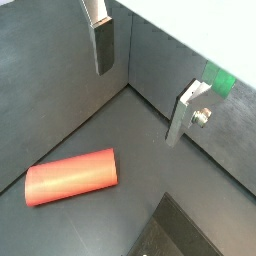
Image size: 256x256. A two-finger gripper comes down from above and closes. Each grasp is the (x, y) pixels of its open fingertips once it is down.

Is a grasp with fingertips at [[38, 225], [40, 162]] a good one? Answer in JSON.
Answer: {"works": false, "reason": "off_balance"}

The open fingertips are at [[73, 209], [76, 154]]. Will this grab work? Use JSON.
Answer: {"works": true}

